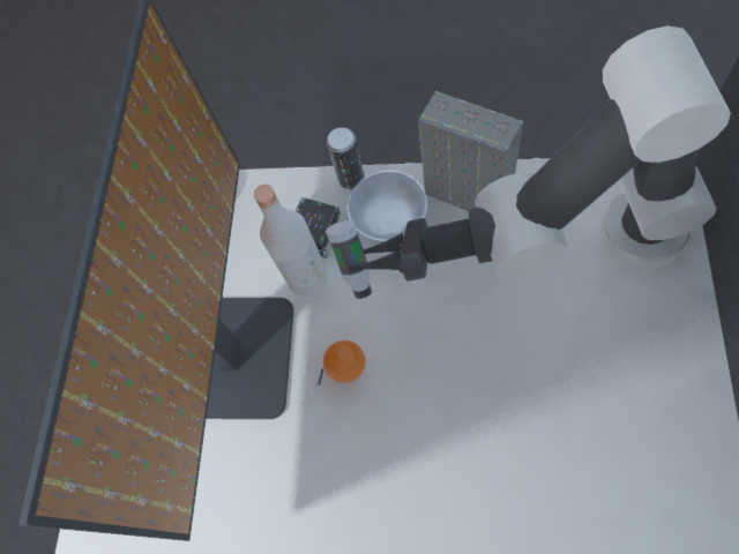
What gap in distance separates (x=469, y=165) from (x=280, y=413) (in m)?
0.519

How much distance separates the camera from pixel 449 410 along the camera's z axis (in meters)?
1.086

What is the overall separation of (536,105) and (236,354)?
163.1 centimetres

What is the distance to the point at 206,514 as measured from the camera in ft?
3.502

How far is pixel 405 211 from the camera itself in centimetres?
124.0

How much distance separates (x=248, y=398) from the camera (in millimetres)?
1126

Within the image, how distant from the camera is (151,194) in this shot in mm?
812

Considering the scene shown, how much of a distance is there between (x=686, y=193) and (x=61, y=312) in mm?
1988

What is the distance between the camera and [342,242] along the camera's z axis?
101.4 cm

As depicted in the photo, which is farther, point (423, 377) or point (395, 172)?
point (395, 172)

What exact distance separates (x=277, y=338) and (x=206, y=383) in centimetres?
20.7

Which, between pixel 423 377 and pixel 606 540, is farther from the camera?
pixel 423 377

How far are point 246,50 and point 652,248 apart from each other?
197.4 centimetres

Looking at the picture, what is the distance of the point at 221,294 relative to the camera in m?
1.050

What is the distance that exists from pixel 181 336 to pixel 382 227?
0.470 meters

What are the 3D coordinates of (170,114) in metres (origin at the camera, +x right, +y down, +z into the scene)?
(-0.262, -0.213, 0.870)

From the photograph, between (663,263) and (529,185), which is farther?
(663,263)

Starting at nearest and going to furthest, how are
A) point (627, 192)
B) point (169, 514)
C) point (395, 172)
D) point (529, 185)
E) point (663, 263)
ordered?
point (169, 514) < point (529, 185) < point (627, 192) < point (663, 263) < point (395, 172)

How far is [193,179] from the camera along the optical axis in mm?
944

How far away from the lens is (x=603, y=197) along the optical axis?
1.206 metres

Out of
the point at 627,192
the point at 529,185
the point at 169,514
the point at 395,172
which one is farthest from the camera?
the point at 395,172

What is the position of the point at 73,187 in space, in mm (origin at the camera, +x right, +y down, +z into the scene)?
(-1097, -331, 2449)

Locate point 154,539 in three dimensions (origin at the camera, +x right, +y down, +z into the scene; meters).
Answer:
(-0.346, 0.422, 1.062)
